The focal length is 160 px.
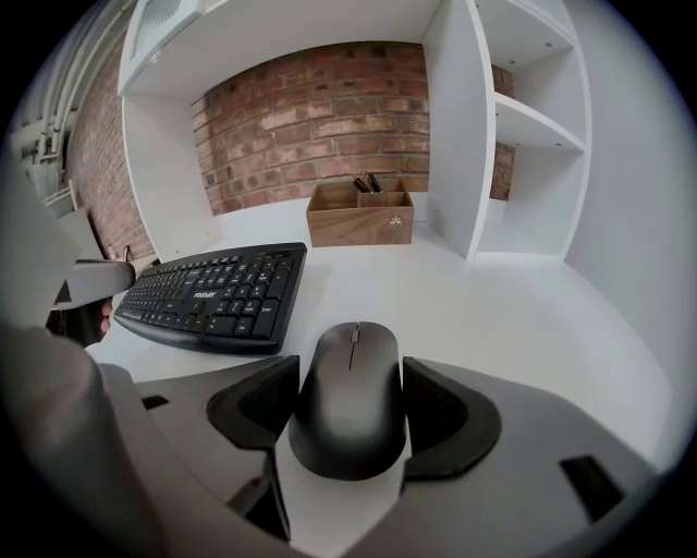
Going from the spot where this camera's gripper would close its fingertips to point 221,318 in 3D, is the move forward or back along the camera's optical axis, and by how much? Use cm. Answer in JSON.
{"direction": "forward", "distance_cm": 2.6}

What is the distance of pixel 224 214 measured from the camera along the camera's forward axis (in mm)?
451

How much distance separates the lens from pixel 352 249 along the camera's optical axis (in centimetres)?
30.2

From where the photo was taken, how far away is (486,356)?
11.0cm

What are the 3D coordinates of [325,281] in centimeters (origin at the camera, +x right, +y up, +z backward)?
(-3.6, -0.5, -22.1)

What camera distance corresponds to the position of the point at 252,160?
42.1 cm

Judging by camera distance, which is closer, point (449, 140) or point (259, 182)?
point (449, 140)

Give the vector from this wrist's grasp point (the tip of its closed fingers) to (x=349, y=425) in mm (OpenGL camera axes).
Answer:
(6, -15, 46)

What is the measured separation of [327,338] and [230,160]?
2.201 feet

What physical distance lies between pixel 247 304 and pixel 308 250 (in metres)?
0.195

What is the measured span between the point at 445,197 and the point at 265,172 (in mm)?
529

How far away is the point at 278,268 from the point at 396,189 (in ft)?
1.007

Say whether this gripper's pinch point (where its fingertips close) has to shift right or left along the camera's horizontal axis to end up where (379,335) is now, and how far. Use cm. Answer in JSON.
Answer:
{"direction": "right", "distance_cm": 2.6}

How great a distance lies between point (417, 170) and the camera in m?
0.421

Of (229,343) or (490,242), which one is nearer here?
(229,343)

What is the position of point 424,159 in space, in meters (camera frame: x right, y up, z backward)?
(0.215, 0.349, -0.400)

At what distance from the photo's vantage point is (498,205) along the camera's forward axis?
374 mm

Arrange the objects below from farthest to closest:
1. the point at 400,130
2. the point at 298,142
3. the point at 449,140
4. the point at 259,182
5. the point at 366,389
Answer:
the point at 259,182 → the point at 298,142 → the point at 400,130 → the point at 449,140 → the point at 366,389

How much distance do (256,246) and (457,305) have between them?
266mm

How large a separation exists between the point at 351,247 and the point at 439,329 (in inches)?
8.35

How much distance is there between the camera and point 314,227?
0.972ft

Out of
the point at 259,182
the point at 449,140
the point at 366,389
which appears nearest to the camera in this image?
the point at 366,389

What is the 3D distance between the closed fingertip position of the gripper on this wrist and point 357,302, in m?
0.082

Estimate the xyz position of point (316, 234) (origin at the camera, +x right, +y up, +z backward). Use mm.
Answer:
(-67, 83, -306)

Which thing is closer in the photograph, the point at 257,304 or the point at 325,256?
the point at 257,304

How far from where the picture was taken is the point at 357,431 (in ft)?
0.193

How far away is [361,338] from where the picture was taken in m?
0.103
